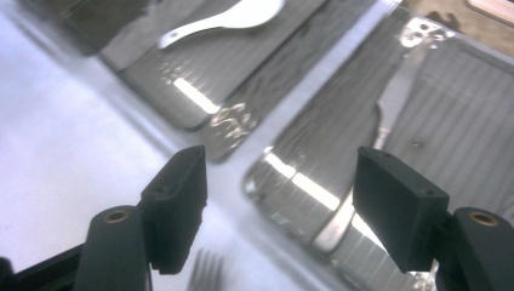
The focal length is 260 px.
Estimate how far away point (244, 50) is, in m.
0.270
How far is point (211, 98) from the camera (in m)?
0.252
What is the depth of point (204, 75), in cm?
26.1
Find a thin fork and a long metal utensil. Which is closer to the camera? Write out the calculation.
Thin fork: at (206, 277), depth ≈ 19.8 cm
Long metal utensil: at (393, 100), depth ≈ 24.1 cm
Compare the depths: 19.8 < 24.1
Closer to the camera: thin fork
